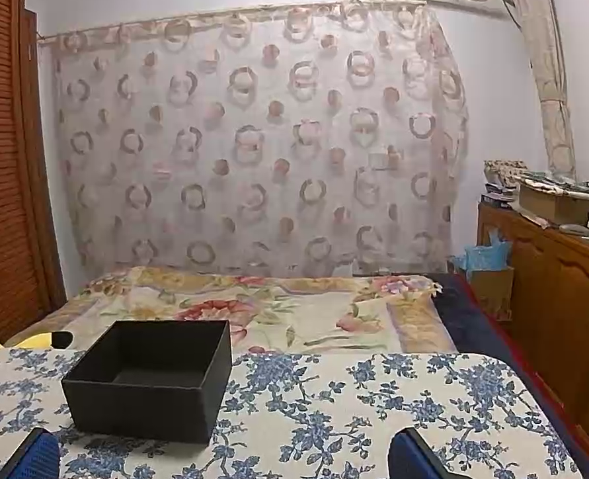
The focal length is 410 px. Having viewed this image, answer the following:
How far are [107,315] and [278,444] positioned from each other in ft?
3.462

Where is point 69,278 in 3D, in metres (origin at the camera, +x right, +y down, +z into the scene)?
(-1.372, 0.202, 2.221)

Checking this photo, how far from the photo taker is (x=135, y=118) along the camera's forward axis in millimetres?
2112

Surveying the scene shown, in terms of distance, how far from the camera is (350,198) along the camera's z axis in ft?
7.290

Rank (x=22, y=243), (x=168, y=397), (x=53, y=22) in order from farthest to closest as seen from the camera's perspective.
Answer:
(x=53, y=22)
(x=22, y=243)
(x=168, y=397)

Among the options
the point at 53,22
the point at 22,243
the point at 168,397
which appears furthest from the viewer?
the point at 53,22

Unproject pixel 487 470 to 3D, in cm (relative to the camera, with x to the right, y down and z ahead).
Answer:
(16.2, 16.8, 25.8)

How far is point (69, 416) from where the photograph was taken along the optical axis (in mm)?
321

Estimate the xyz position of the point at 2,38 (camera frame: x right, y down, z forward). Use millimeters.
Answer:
(-947, -777, 1031)

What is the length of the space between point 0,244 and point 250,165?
1.374 meters

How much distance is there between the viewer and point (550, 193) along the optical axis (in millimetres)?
1501

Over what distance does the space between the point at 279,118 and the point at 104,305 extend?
4.488 feet

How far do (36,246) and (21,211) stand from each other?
156 millimetres

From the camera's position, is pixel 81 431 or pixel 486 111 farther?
pixel 486 111

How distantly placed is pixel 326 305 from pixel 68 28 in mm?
2218

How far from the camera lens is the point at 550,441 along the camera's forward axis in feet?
0.916

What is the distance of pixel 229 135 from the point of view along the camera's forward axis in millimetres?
2152

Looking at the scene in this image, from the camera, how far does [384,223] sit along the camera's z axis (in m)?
2.234

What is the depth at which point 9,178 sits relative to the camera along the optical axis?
3.706ft

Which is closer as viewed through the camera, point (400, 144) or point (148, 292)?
point (148, 292)

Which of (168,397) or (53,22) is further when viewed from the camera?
(53,22)

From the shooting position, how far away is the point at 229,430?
0.318 m

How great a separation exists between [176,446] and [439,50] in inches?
92.18
